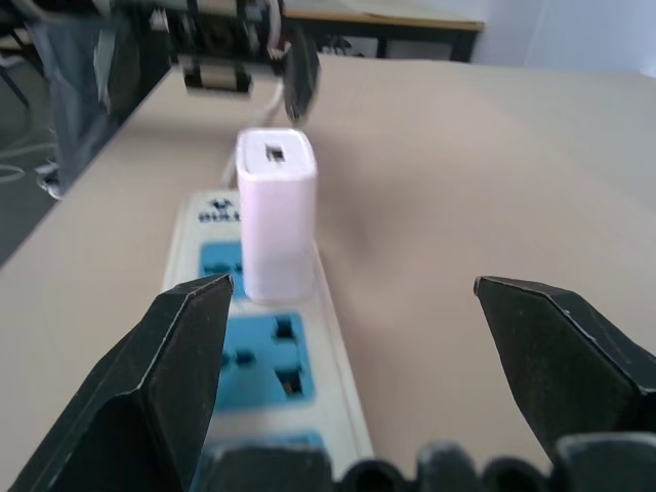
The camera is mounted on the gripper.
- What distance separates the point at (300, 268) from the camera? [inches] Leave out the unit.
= 5.0
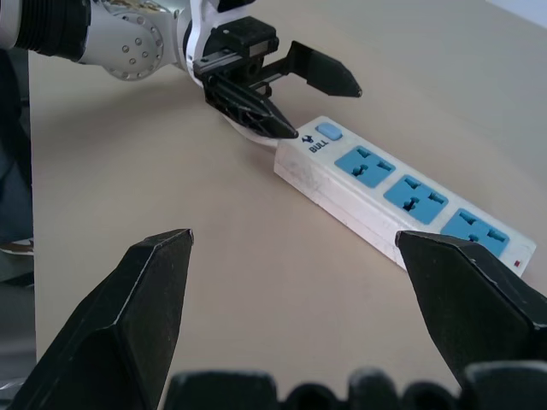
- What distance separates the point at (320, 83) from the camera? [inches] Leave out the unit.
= 11.0
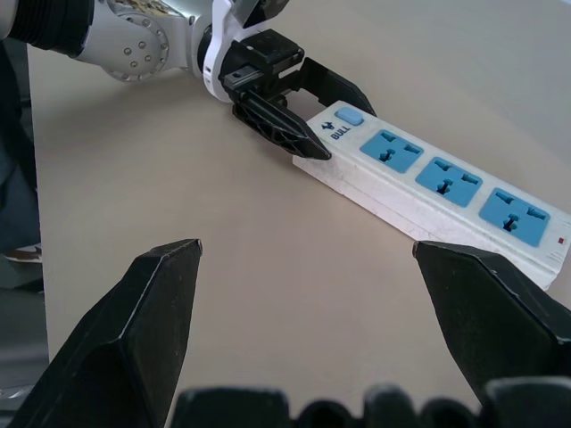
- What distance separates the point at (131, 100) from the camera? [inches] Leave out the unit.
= 12.1
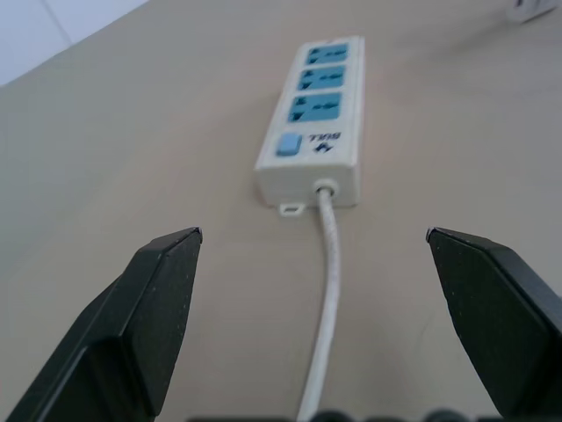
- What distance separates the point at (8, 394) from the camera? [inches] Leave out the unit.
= 6.6
